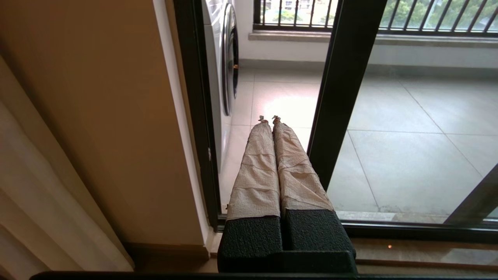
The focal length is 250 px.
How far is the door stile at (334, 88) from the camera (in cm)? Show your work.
Real size ≈ 8.6 cm
Opposite edges: (320, 84), (357, 95)
Apparent size = sqrt((357 - 320)^2 + (95 - 84)^2) = 39 px
Depth = focal length * real size / apparent size = 250 * 8.6 / 39 = 55.1 cm
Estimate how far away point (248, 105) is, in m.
1.63
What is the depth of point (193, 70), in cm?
54.0
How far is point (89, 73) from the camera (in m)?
0.46
